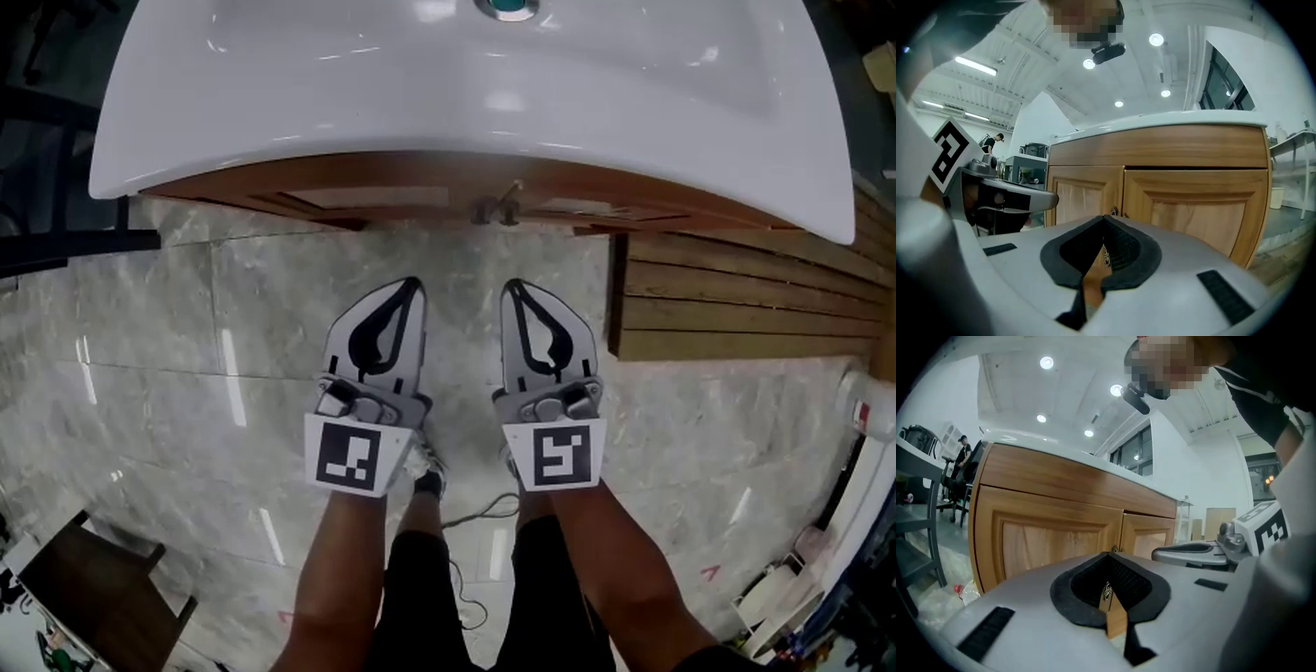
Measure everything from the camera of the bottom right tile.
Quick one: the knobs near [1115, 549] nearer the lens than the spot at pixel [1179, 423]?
yes
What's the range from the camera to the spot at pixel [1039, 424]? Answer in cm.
Approximately 384.1 centimetres.
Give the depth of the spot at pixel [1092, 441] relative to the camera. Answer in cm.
Maybe 543.6 centimetres.
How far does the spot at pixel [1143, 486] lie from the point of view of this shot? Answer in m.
The depth is 0.253 metres.
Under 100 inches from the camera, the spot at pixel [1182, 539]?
yes
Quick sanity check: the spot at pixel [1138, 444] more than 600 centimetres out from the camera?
no
